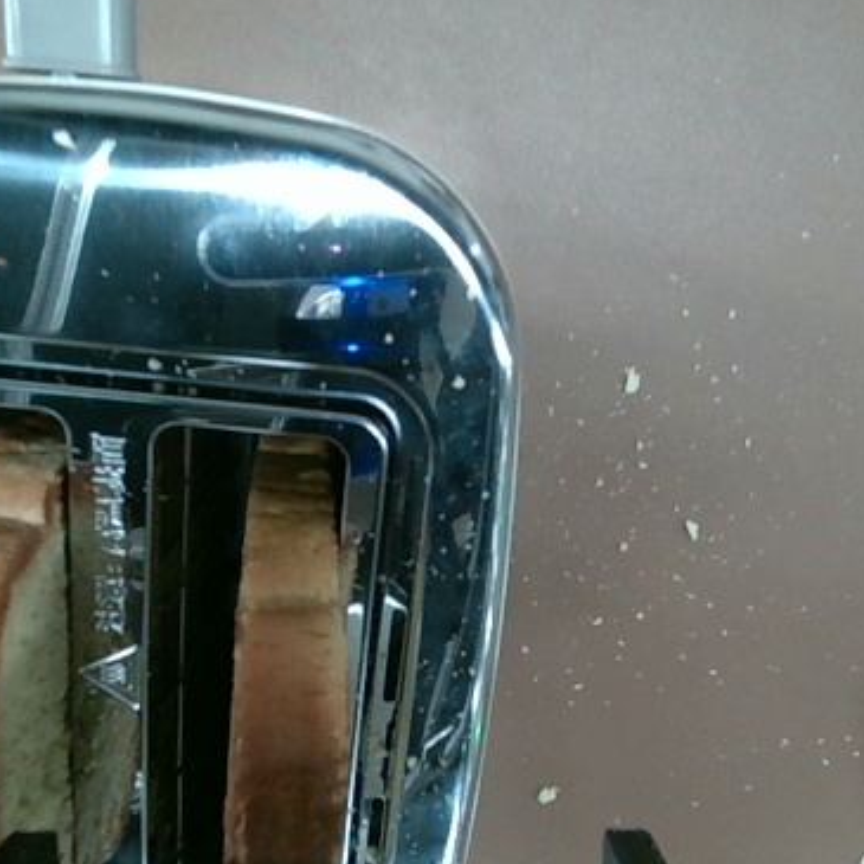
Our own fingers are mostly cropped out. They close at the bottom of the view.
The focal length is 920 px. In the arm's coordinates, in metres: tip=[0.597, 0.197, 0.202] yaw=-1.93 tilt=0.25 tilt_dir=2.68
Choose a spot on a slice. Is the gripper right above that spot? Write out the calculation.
Slice: at (287, 742)
Spot straight below the gripper: (336, 849)
Offset right in the image ~ -0.004 m
Offset up in the image ~ 0.034 m
Image right, in the arm's axes = (cos(yaw), sin(yaw)) = (cos(-1.93), sin(-1.93)) = (-0.352, -0.936)
Image up, in the arm's axes = (-sin(yaw), cos(yaw)) = (0.936, -0.352)
Move = offset right * image right + offset up * image up = -0.004 * (-0.352, -0.936) + 0.034 * (0.936, -0.352) = (0.033, -0.008) m
Goal = tip + move = (0.597, 0.197) + (0.033, -0.008) = (0.630, 0.189) m
Length of the move = sqrt(0.033**2 + (-0.008)**2) = 0.034 m
Lined up (within 0.02 m)? 0.034 >= 0.02, so no
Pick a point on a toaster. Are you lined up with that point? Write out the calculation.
Toaster: at (173, 273)
Spot straight below the gripper: (336, 849)
Offset right in the image ~ -0.026 m
Offset up in the image ~ 0.099 m
Image right, in the arm's axes = (cos(yaw), sin(yaw)) = (cos(-1.93), sin(-1.93)) = (-0.352, -0.936)
Image up, in the arm's axes = (-sin(yaw), cos(yaw)) = (0.936, -0.352)
Move = offset right * image right + offset up * image up = -0.026 * (-0.352, -0.936) + 0.099 * (0.936, -0.352) = (0.102, -0.011) m
Goal = tip + move = (0.597, 0.197) + (0.102, -0.011) = (0.699, 0.186) m
Length of the move = sqrt(0.102**2 + (-0.011)**2) = 0.103 m
Lined up (within 0.02 m)? 0.103 >= 0.02, so no
